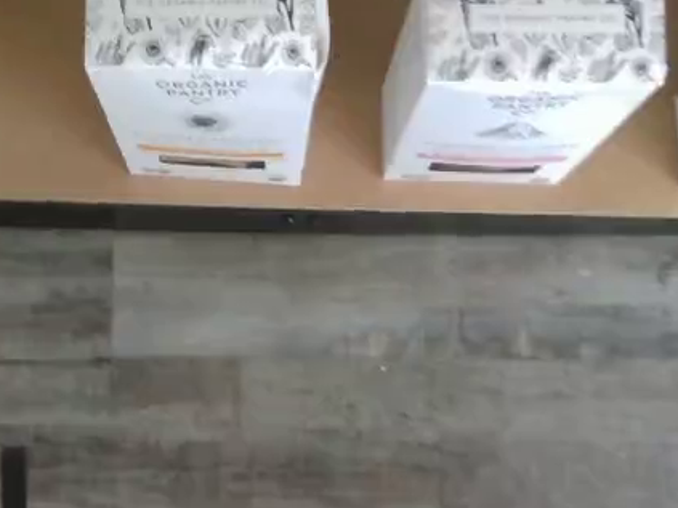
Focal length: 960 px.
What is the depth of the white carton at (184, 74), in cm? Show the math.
Actual size ≈ 12.1 cm
Edge pixels: (88, 74), (322, 74)
Size in pixels = 322 - 88 = 234 px
Distance from the camera = focal length · actual size / size in pixels = 960 · 12.1 / 234 = 49.6 cm
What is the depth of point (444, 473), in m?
0.717
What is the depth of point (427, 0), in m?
0.498
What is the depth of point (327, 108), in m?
0.679
